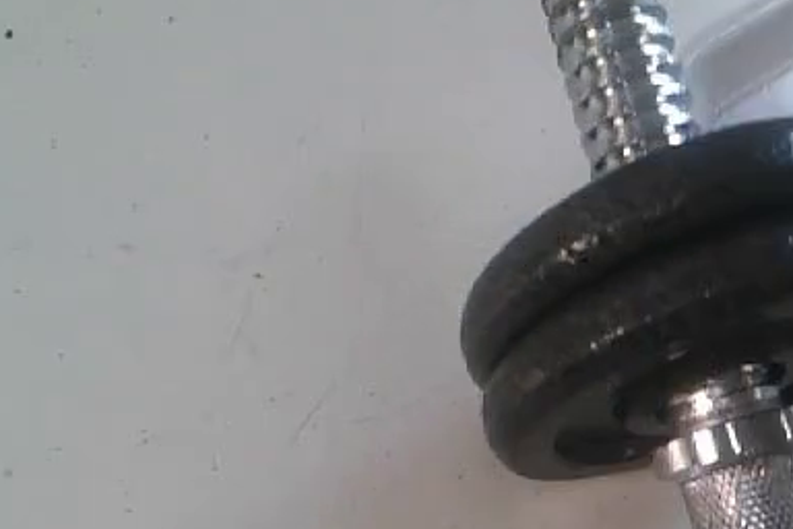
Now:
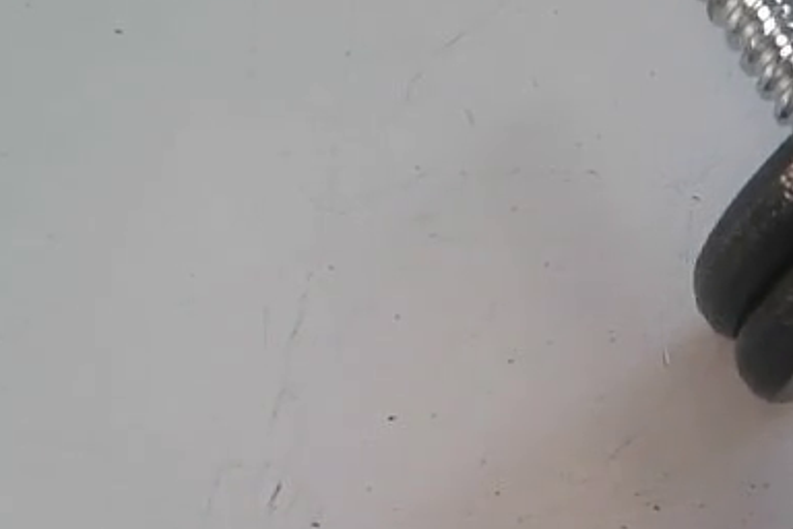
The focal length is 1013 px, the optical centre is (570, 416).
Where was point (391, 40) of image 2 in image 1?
out of view
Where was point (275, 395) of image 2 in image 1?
out of view
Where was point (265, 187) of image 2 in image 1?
out of view
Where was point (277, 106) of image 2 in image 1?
out of view
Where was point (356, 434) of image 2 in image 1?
out of view
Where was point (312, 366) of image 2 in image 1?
out of view
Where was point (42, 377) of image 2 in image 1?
out of view
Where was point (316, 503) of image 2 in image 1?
out of view
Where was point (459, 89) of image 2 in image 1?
out of view
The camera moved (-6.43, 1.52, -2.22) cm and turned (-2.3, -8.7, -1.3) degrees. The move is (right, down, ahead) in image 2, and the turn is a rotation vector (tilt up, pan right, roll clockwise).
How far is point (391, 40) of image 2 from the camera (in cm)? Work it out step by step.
Same point in image 1: out of view, so can't triangulate
Depth ≈ 25.0 cm
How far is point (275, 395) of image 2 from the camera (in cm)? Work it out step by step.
Same point in image 1: out of view, so can't triangulate
Depth ≈ 22.4 cm
